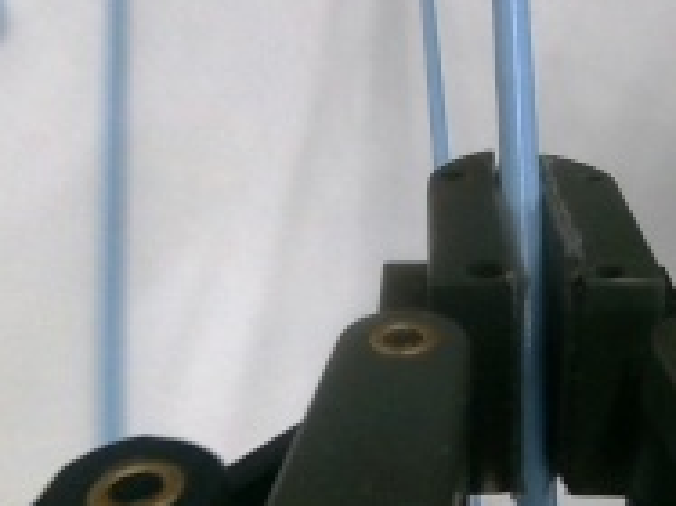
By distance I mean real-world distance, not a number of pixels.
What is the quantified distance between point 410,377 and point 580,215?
0.04 metres

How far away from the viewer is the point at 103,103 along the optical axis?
0.25m

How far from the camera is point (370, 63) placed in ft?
0.94

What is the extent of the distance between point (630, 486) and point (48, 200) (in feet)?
0.62

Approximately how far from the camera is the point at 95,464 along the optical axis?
0.07m

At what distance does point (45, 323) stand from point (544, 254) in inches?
6.08

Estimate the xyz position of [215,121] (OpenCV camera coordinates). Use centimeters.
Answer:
(-3.7, -4.1, 25.8)

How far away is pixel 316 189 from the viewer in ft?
0.84

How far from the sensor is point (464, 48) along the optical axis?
0.30m

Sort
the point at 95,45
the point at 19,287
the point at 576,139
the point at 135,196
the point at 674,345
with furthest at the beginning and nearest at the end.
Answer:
the point at 576,139
the point at 95,45
the point at 135,196
the point at 19,287
the point at 674,345

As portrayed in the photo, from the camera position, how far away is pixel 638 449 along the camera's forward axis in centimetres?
8.4

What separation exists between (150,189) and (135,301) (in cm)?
3.6

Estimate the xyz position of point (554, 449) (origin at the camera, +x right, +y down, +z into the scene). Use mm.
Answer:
(26, 24, 92)

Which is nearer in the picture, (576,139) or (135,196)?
(135,196)

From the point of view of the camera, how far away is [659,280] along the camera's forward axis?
0.269 ft

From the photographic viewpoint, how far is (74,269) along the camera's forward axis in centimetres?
22.4

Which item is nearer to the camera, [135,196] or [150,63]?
[135,196]

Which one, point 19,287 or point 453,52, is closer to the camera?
point 19,287

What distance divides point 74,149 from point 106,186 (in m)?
0.01

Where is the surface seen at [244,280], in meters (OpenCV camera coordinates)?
(-0.026, 0.008, 0.234)

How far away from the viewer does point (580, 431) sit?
0.286 feet

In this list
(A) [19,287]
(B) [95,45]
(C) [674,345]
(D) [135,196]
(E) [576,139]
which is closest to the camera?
(C) [674,345]

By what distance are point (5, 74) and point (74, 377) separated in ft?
0.31
